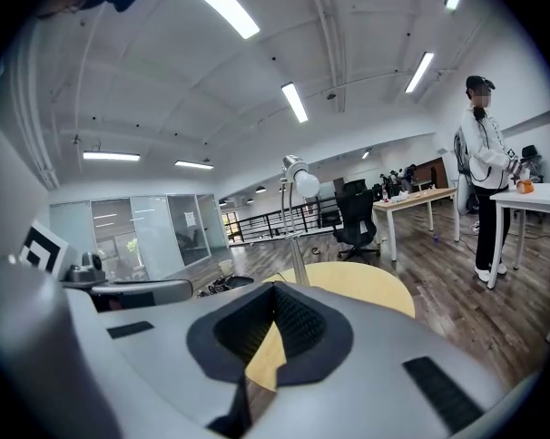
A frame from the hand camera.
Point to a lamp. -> (306, 184)
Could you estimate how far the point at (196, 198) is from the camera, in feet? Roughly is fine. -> approx. 15 feet
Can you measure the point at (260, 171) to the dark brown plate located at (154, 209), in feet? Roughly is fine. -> no dark brown plate visible
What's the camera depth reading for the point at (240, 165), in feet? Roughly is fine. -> approx. 16 feet
